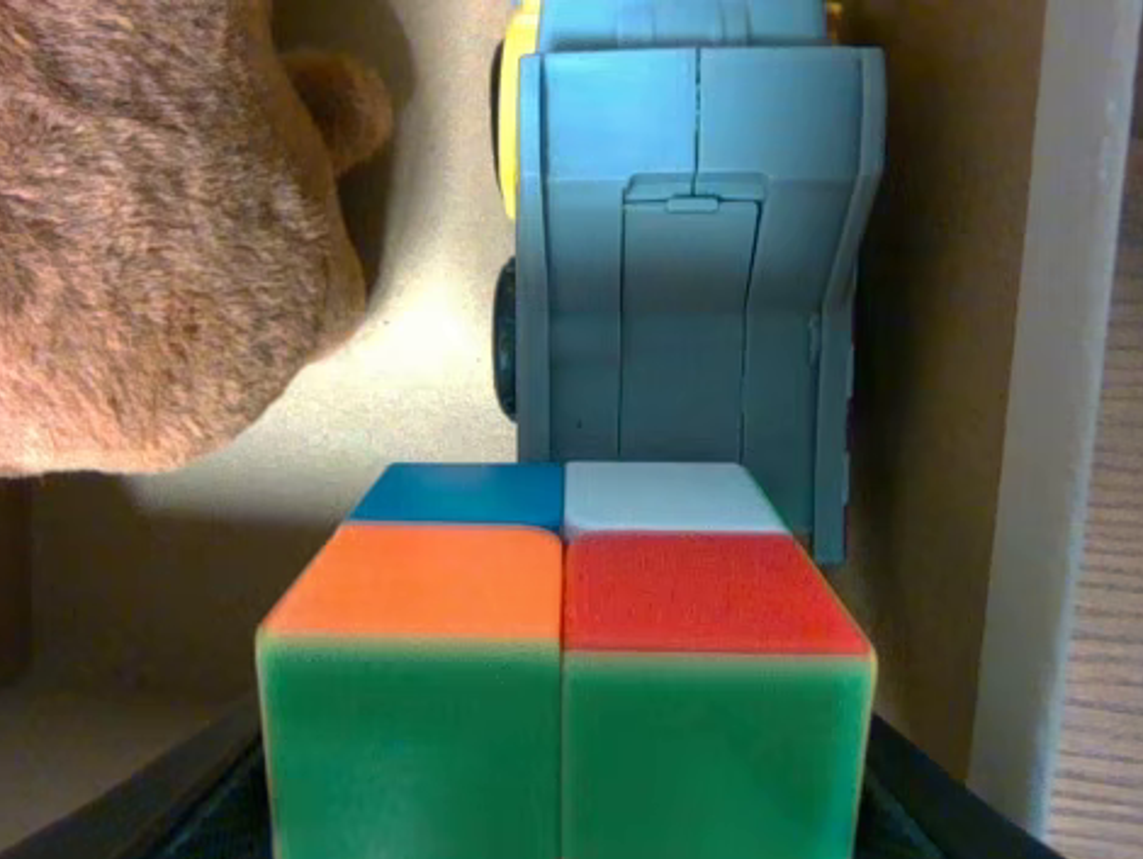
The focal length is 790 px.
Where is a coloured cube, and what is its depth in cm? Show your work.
Pixel: (409, 631)
Edge pixels: (263, 699), (558, 699)
Apparent span = 558 - 263 = 295 px
True span ≈ 2.4 cm
Depth = focal length · true span / apparent span = 790 · 2.4 / 295 = 6.4 cm
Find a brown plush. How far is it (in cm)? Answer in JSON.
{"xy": [69, 266], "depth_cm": 9.9}
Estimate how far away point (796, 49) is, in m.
0.094
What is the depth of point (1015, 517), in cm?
7.9
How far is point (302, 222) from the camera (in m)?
0.126
